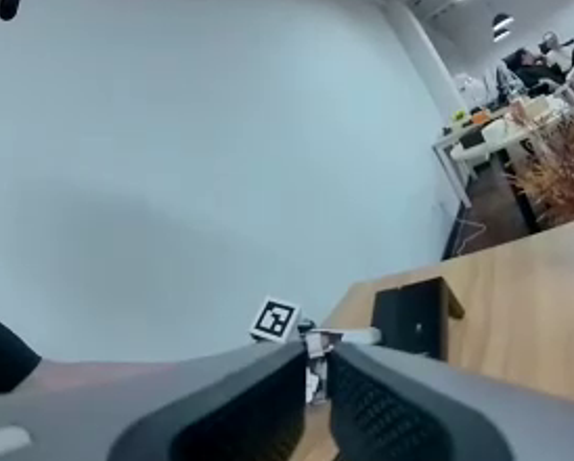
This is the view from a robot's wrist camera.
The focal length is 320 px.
Please tell me whether the point at (72, 34) or the point at (409, 306) is farther from the camera.
=> The point at (72, 34).
which one is more distant the point at (528, 342) or the point at (53, 93)
=> The point at (53, 93).
What distance separates the point at (216, 242) from the point at (53, 93)?
=> 67.0 centimetres.
Estimate how far the point at (332, 233) lies from the point at (528, 342) in the physical scene.
=> 109.7 centimetres.
